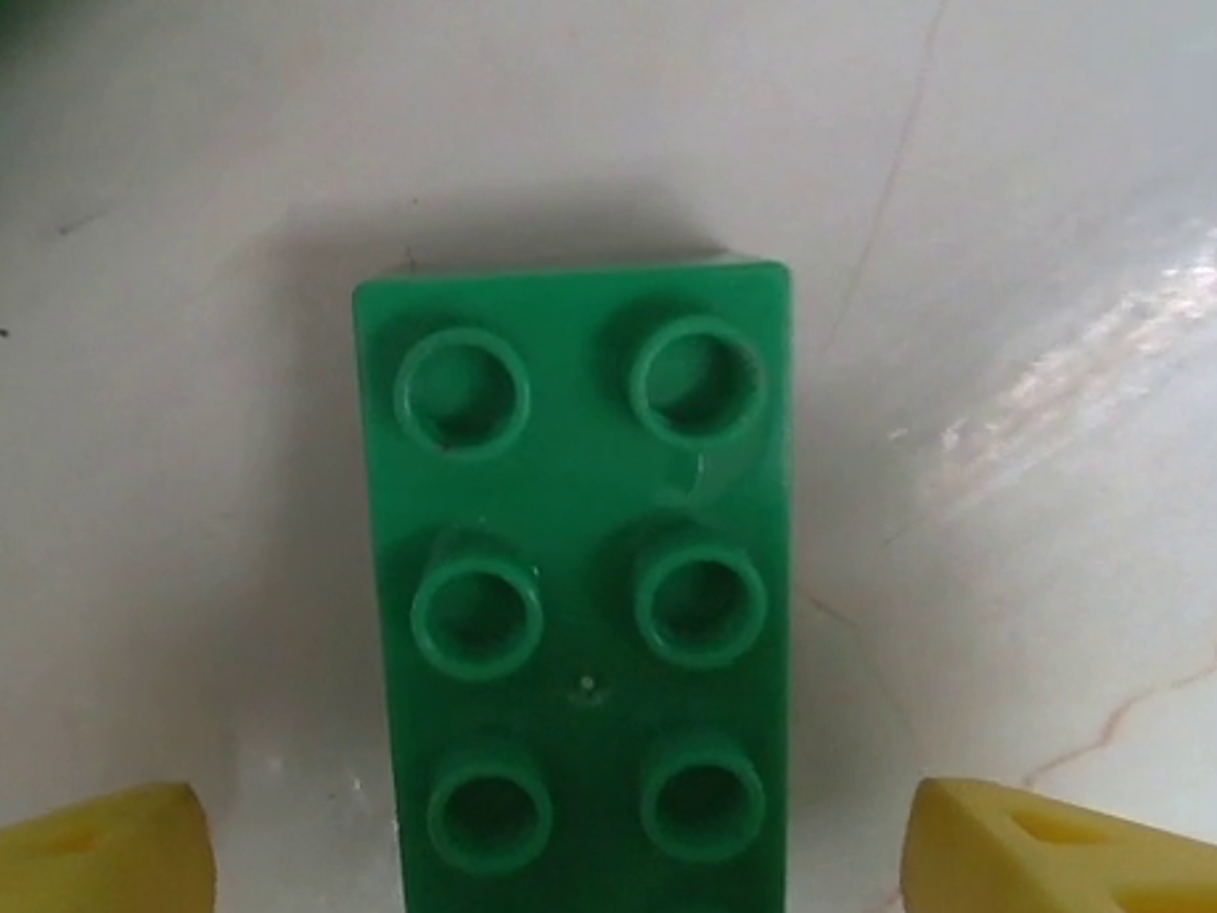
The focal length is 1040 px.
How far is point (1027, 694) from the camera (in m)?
0.104
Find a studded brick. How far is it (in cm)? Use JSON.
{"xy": [578, 649], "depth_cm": 8.0}
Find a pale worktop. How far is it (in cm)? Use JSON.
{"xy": [1120, 133], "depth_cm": 9.2}
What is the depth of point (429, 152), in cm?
9.1
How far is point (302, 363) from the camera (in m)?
0.094
